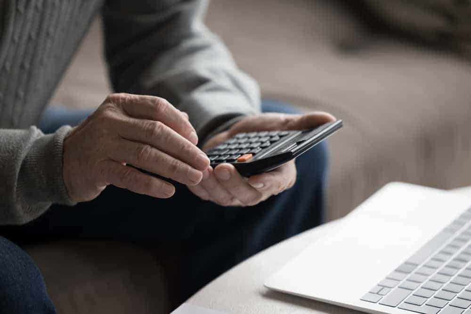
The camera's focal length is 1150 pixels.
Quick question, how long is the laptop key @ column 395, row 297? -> It measures roughly 28 millimetres.
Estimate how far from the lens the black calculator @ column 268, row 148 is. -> Looks like 1094 millimetres.
